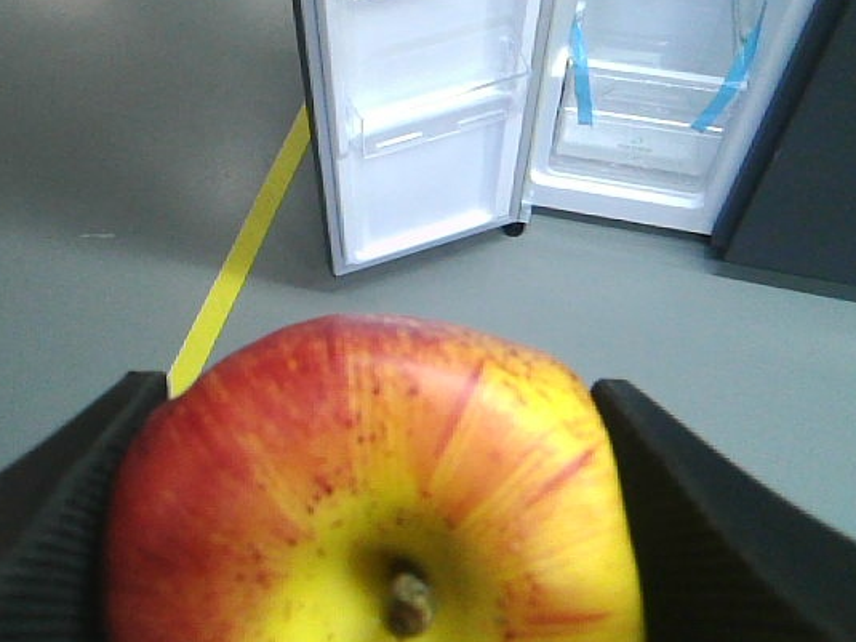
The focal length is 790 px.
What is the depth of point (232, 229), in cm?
161.8
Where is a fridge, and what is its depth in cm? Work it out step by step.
Pixel: (524, 44)
Endpoints: (304, 75), (784, 75)
Size in the image = 784 − 304 = 480 px
Physical size ≈ 74.8 cm
Distance = focal length × physical size / size in the image = 790 × 74.8 / 480 = 123.1 cm
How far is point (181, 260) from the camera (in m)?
1.57
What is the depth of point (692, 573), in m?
0.08
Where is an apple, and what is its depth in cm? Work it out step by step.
Pixel: (372, 481)
Endpoints: (117, 480), (616, 480)
Size in the image = 616 − 117 = 499 px
Physical size ≈ 6.0 cm
Distance = focal length × physical size / size in the image = 790 × 6.0 / 499 = 9.5 cm
